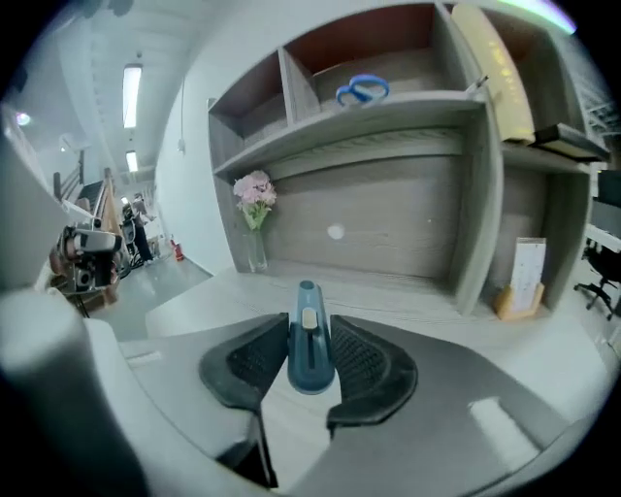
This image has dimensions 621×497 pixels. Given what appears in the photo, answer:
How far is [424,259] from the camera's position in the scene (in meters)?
0.302

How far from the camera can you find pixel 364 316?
24.1cm

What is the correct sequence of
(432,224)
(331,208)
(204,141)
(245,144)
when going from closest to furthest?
(432,224) < (331,208) < (245,144) < (204,141)

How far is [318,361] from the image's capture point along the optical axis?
0.296 feet

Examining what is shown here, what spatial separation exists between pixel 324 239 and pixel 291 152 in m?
0.254

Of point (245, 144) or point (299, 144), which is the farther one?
point (245, 144)

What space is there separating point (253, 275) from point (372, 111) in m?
0.499

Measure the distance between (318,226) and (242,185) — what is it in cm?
25.2

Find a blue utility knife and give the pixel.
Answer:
(309, 343)

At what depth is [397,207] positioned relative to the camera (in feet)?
0.987

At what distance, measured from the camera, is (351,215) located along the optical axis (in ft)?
1.198

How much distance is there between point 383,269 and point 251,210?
1.309 ft

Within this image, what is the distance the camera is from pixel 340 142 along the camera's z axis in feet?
0.957

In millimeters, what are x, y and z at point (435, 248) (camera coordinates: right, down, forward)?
(291, 13, 281)

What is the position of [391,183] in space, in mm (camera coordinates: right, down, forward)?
(181, -131, 290)

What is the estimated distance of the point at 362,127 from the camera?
223 millimetres

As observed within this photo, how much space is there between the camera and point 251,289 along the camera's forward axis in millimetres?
374

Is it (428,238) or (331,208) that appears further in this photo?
(331,208)
